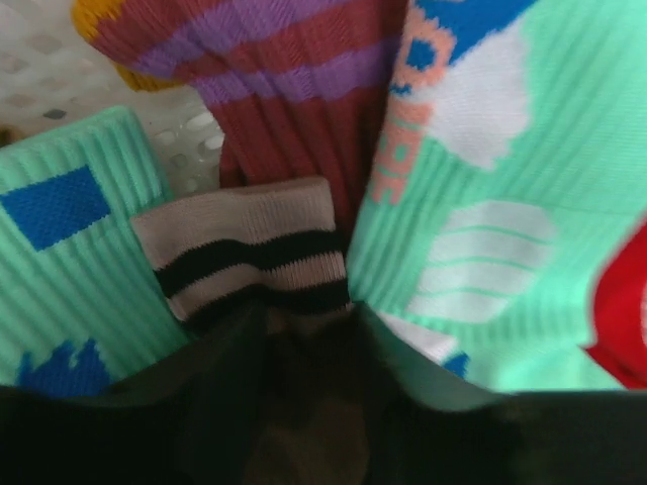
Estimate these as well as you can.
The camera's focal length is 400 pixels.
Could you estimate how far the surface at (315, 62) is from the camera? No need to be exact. Somewhere near 0.09m.
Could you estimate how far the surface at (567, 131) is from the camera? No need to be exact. Somewhere near 0.09m.
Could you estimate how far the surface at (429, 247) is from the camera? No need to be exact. Somewhere near 0.12m.
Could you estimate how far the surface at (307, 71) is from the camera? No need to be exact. Somewhere near 0.09m.
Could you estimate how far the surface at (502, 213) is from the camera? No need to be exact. Somewhere near 0.12m.
